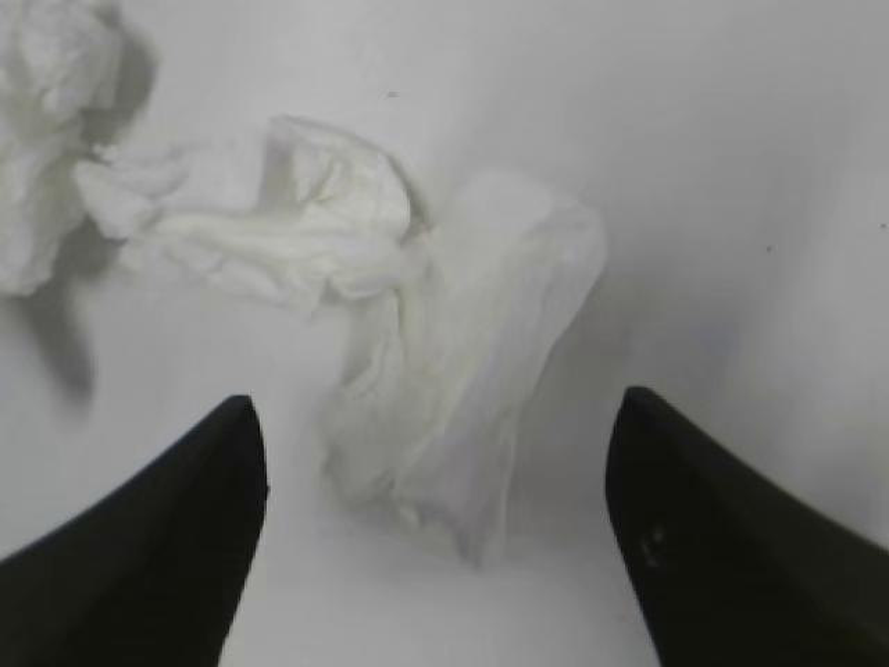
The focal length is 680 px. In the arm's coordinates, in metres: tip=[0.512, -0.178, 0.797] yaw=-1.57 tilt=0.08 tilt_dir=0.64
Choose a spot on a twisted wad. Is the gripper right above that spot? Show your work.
Twisted wad: at (431, 361)
Going straight down, the gripper lands at: (443, 401)
Gap right in the picture ≈ -0.002 m
Gap up in the picture ≈ 0.008 m
Picture right, in the arm's axes = (cos(yaw), sin(yaw)) = (cos(-1.57), sin(-1.57)) = (0.001, -1.000)
Picture up, in the arm's axes = (-sin(yaw), cos(yaw)) = (1.000, 0.001)
Move = gap right × picture right + gap up × picture up = -0.002 × (0.001, -1.000) + 0.008 × (1.000, 0.001) = (0.008, 0.002) m
Target = tip + move = (0.512, -0.178) + (0.008, 0.002) = (0.520, -0.176) m
Distance to move = √(0.008² + 0.002²) = 0.008 m
Lined up (within 0.02 m)? 0.008 < 0.02, so yes
